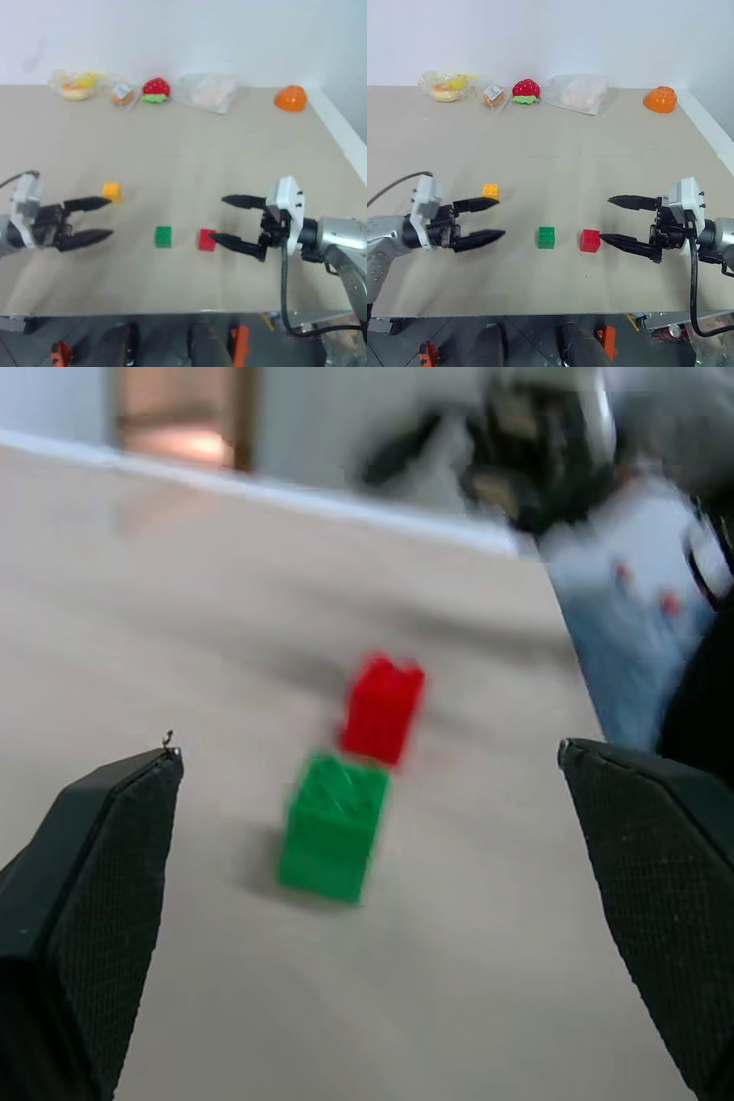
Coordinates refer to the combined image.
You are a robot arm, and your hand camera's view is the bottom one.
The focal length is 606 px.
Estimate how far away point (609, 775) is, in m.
0.088
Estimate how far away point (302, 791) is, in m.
0.203
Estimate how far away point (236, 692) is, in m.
0.320
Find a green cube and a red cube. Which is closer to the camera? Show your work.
Green cube: pixel (335, 828), depth ~ 20.0 cm
Red cube: pixel (383, 708), depth ~ 27.4 cm
Compare the depths: 20.0 < 27.4
Answer: green cube
